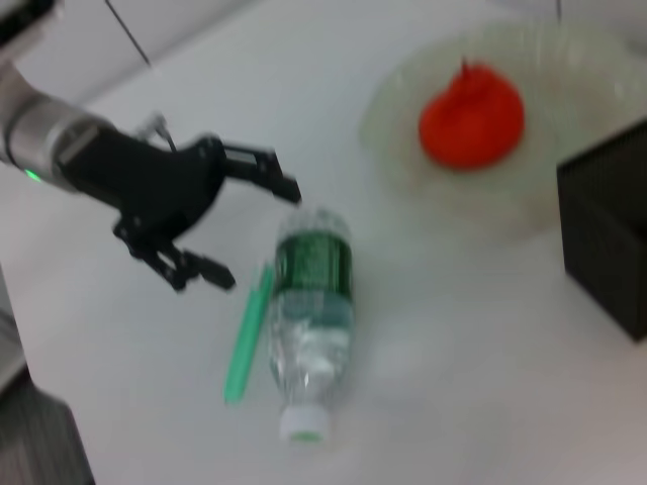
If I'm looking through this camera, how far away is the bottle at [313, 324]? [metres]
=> About 0.405 m
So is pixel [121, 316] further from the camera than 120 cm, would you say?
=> No
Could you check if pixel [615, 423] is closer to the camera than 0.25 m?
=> No
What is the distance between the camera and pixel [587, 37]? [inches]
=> About 19.5 in
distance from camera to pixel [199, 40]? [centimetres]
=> About 83.7 cm
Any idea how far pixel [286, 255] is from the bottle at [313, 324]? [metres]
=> About 0.063 m
